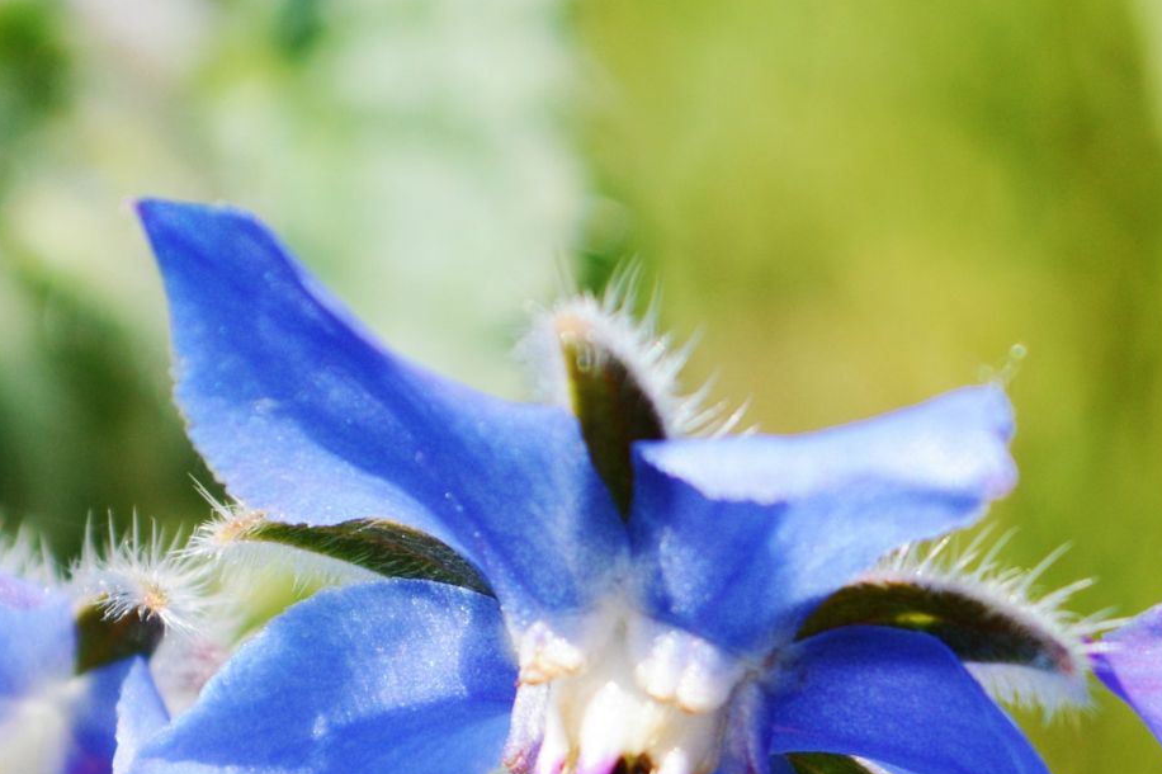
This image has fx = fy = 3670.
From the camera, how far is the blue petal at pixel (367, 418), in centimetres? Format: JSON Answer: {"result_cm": 8.0}
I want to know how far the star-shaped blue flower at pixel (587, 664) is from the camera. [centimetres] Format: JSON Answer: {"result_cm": 8.3}
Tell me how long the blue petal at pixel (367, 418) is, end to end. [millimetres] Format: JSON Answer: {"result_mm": 13}
